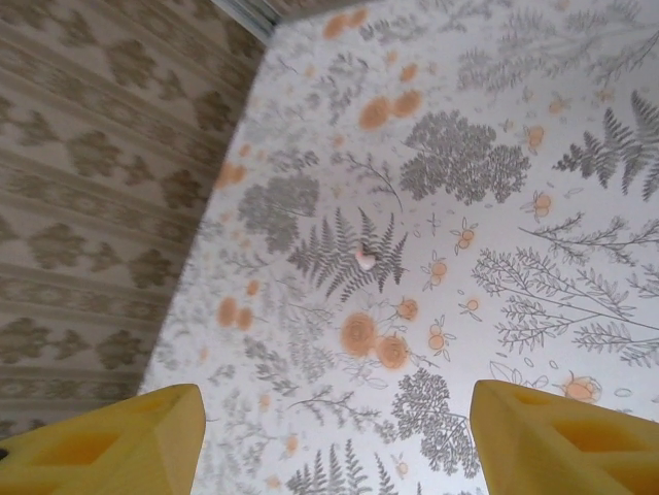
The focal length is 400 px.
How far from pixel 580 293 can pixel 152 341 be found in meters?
0.657

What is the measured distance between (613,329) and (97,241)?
641mm

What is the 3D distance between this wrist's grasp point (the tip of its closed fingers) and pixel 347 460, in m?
0.301

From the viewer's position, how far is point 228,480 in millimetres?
441

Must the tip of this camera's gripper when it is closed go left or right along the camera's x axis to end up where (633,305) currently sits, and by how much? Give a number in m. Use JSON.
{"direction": "right", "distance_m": 0.189}

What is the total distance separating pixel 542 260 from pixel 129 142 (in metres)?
0.579

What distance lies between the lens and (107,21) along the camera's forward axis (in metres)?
0.549

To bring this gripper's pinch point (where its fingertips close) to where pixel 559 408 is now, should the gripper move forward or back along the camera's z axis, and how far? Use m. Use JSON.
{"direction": "back", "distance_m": 0.019}

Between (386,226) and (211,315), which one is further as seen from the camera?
(211,315)

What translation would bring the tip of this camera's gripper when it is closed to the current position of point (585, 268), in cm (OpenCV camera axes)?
(17.2, -2.1, 18.0)

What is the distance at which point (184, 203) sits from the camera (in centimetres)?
68.2

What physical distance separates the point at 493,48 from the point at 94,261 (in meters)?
0.599

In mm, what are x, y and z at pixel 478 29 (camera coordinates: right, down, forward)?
(141, -210, 385)

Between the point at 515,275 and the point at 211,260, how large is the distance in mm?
420

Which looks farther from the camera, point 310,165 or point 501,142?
point 310,165

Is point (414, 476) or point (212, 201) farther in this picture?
point (212, 201)

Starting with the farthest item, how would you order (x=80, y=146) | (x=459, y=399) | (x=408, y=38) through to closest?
(x=80, y=146) → (x=408, y=38) → (x=459, y=399)

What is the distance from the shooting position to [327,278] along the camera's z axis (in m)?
0.425

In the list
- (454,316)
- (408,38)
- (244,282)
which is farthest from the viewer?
(244,282)

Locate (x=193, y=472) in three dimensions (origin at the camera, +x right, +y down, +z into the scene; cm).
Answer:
(-3.1, 5.0, 8.8)

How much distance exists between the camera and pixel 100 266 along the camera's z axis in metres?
0.614

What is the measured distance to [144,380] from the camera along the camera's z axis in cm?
61.7

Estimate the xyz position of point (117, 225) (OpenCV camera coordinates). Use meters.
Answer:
(-0.332, -0.034, 0.618)

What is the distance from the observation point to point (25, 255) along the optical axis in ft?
1.787

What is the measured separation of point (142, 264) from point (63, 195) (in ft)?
0.510

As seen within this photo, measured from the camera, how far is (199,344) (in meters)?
0.547

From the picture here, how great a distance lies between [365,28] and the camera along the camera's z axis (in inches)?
19.55
